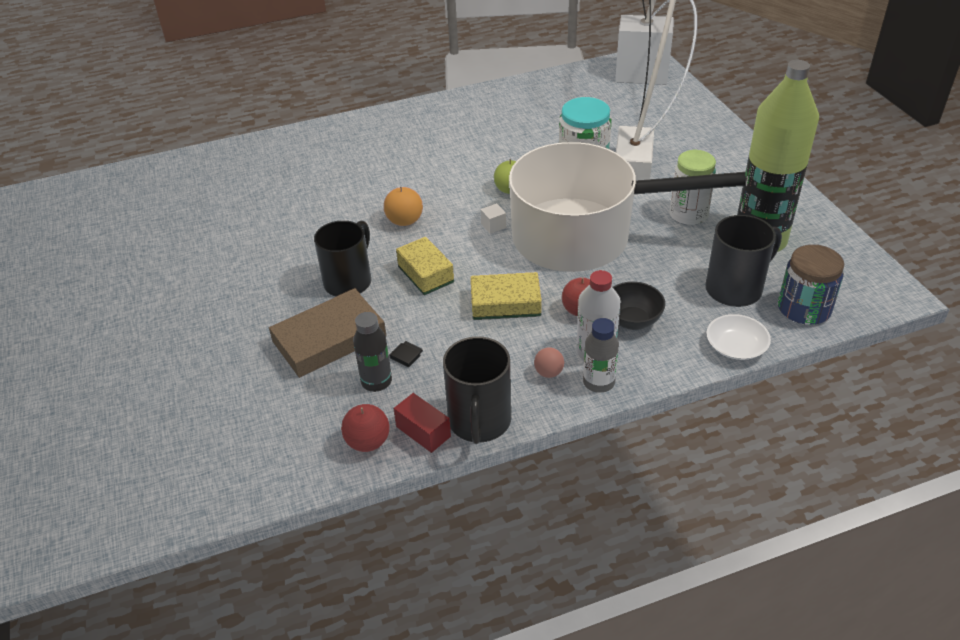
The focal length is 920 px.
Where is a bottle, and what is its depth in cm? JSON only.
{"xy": [780, 151], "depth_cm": 135.9}
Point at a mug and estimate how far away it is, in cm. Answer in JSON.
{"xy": [739, 267], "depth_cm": 135.2}
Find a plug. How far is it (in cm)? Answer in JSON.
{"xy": [406, 353], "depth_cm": 134.5}
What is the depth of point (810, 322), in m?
1.360
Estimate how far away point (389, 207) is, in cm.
154.2
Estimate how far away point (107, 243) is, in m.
1.573
